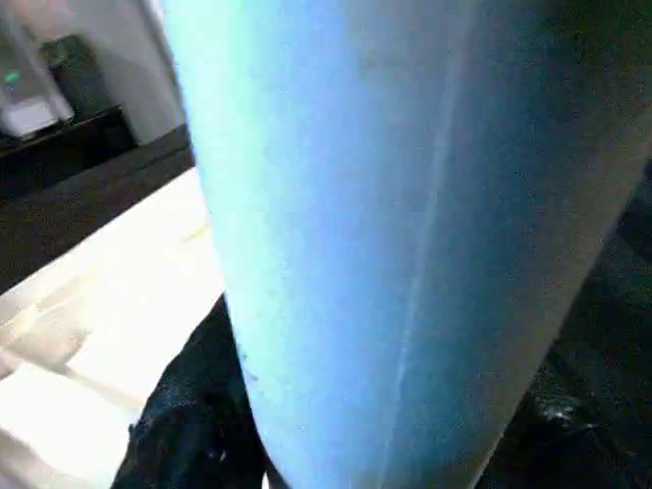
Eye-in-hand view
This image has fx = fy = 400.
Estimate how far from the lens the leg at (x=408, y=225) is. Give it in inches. 1.6 inches
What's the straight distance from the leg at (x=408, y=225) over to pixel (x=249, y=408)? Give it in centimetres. 4.7 centimetres
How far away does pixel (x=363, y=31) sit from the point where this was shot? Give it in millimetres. 33 millimetres
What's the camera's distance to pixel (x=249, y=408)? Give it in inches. 2.7 inches
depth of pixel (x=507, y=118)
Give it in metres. 0.035 metres
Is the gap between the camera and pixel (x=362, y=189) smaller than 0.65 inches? No
